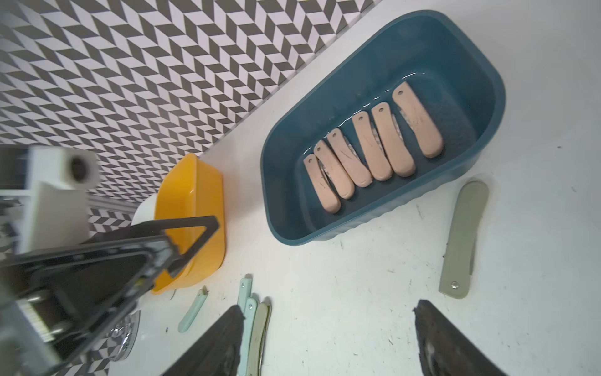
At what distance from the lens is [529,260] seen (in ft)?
0.529

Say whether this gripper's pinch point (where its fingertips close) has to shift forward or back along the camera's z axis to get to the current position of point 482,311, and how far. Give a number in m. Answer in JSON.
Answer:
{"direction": "forward", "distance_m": 0.073}

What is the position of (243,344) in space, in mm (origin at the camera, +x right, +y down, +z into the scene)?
(-90, 201, 298)

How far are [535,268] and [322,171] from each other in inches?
8.81

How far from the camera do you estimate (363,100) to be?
0.941 feet

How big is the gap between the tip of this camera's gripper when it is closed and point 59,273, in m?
0.154

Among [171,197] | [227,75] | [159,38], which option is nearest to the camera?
[159,38]

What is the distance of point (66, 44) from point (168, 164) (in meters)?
0.320

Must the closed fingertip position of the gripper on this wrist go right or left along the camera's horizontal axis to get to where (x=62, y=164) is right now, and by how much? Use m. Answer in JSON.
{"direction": "left", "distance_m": 0.176}

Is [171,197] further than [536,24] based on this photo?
Yes

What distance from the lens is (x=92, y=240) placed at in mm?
141

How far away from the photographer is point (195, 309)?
1.223 ft

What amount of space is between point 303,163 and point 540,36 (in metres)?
0.277

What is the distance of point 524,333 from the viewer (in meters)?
0.153

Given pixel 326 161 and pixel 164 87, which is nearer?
pixel 326 161

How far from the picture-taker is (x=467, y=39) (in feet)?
0.589

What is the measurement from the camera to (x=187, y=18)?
33.5 centimetres

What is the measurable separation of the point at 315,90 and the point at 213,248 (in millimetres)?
293

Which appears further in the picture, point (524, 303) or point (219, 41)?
point (219, 41)

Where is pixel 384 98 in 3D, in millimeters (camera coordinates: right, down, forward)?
(104, -116, 280)

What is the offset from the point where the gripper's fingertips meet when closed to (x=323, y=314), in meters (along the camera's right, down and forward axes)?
(0.015, 0.082, 0.151)

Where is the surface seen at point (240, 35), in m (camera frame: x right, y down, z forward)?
(-0.114, -0.253, 0.364)

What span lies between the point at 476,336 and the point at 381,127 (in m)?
0.204

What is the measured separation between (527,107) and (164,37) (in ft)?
1.642

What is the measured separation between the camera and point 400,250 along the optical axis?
0.217m

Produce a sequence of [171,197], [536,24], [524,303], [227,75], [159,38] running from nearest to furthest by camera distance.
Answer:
[524,303] < [536,24] < [159,38] < [227,75] < [171,197]

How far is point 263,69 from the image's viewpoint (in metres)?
0.419
